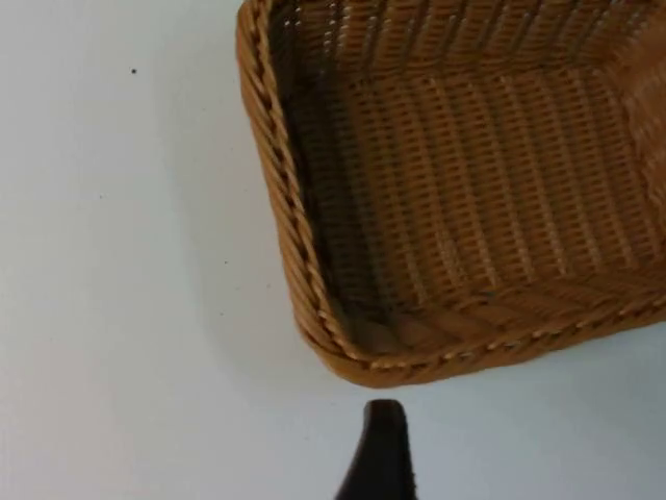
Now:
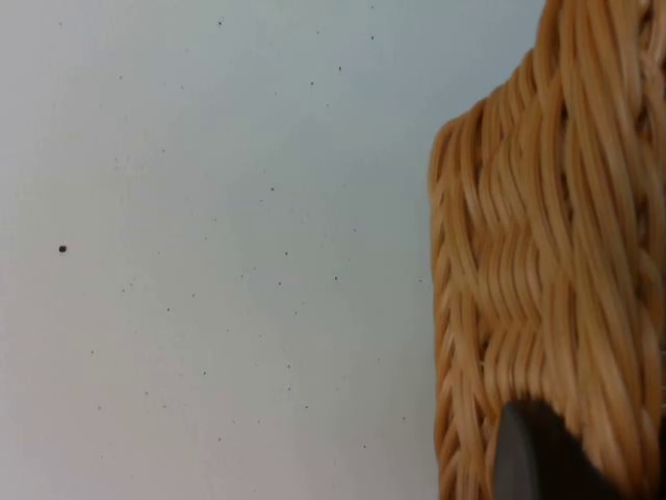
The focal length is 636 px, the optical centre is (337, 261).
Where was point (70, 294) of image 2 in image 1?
[161, 102]
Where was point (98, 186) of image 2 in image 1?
[172, 33]
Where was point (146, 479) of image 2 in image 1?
[221, 217]
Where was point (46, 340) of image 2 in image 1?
[149, 130]
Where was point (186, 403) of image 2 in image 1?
[244, 172]
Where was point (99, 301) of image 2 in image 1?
[180, 106]
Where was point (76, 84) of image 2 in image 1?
out of view
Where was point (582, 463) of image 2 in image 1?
on the gripper
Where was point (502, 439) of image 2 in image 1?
on the gripper
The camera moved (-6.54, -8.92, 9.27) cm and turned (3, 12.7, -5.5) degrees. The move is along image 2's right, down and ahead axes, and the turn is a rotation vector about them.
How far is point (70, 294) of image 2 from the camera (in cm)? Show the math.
In image 1: (161, 102)
Lens distortion: small
Corrected for the turn = (161, 102) rotated by (-3, -12.7, 5.5) degrees = (17, 100)
Disparity in y = 100 - 294 = -194 px
Pixels from centre = 100 - 261 = -161 px
Depth = (focal length × move down - pixels from centre × move ahead) / disparity = (636 × (-8.92) - (-161) × 9.27) / (-194) = (-5673.12 - (-1492.47)) / (-194) = -4180.65 / (-194) = 21.5 cm
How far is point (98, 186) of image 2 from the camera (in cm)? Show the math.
In image 1: (172, 33)
Lens distortion: small
Corrected for the turn = (172, 33) rotated by (-3, -12.7, 5.5) degrees = (38, 30)
Disparity in y = 30 - 186 = -156 px
Pixels from centre = 30 - 261 = -231 px
Depth = (focal length × move down - pixels from centre × move ahead) / disparity = (636 × (-8.92) - (-231) × 9.27) / (-156) = (-5673.12 - (-2141.37)) / (-156) = -3531.75 / (-156) = 22.6 cm
